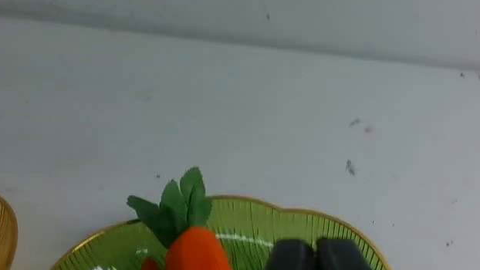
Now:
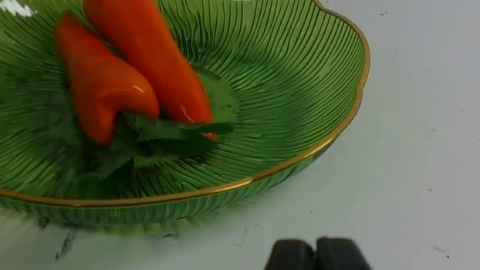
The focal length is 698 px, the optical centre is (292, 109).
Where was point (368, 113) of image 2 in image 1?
out of view
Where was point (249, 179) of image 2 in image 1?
out of view
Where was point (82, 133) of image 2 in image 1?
out of view
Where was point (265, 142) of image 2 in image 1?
out of view
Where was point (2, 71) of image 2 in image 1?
out of view
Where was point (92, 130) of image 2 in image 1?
out of view
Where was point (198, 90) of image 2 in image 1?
out of view
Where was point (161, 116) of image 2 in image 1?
out of view
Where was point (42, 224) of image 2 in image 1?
out of view
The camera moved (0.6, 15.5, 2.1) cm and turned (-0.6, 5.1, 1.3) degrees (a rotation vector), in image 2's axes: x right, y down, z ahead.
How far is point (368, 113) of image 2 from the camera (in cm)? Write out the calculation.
In image 1: out of view, so can't triangulate
Estimated depth ≈ 40.2 cm
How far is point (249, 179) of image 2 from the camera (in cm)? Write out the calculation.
In image 1: out of view, so can't triangulate
Estimated depth ≈ 29.1 cm
